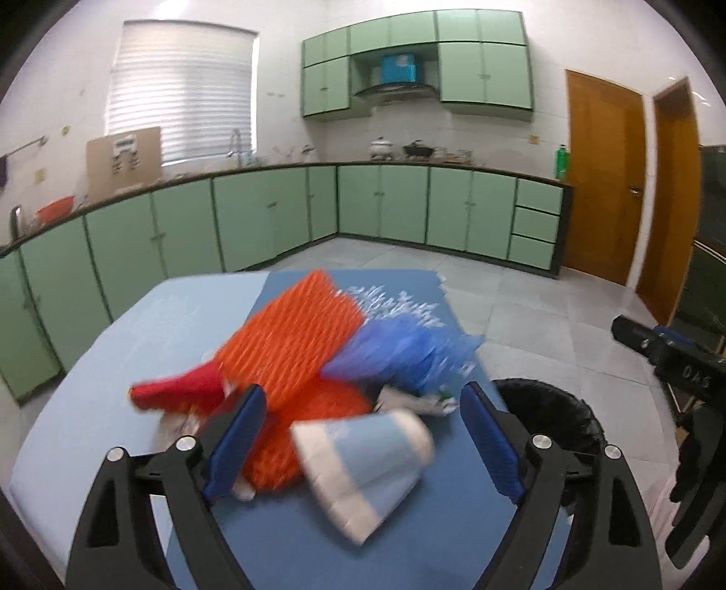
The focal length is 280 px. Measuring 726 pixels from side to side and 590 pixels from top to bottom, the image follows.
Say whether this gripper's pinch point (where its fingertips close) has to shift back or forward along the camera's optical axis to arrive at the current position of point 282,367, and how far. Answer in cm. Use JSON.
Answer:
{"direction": "forward", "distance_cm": 5.4}

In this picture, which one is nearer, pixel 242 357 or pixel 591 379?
pixel 242 357

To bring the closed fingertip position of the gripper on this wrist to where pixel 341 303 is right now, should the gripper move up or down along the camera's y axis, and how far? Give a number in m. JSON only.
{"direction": "up", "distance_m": 0.040}

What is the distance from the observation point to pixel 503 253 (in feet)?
6.525

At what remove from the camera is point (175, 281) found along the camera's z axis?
506mm

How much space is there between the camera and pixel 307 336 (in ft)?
0.695

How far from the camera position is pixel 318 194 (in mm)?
2339

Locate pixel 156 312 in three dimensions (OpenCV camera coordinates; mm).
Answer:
(-362, 5, 392)

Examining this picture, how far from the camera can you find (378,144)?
231.6 centimetres

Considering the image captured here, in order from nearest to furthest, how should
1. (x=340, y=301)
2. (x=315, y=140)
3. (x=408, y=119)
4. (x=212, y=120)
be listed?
1. (x=340, y=301)
2. (x=212, y=120)
3. (x=408, y=119)
4. (x=315, y=140)

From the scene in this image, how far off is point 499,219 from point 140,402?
2.273m

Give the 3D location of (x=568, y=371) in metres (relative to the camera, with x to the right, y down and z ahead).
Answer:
(0.893, 0.269, 0.941)

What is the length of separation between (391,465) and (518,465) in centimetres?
10.8

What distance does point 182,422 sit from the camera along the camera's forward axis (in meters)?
0.173

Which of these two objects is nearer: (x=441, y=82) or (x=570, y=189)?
(x=570, y=189)

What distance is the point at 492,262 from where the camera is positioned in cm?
207.7

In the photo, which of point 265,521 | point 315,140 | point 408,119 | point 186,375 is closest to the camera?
point 265,521

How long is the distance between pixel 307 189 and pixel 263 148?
684mm

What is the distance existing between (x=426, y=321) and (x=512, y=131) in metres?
2.575

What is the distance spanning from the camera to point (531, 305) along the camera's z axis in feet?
4.791

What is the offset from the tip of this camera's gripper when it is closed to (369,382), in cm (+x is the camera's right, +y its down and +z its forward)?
(0.6, 2.5, 9.2)

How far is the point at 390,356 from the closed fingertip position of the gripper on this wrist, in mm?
74

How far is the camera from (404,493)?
0.482ft

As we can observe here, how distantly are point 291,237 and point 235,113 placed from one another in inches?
51.52

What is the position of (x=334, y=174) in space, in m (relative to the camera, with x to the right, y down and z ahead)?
(-0.272, -1.288, 2.439)

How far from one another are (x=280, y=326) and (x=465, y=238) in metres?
2.197

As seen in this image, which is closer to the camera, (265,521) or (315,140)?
(265,521)
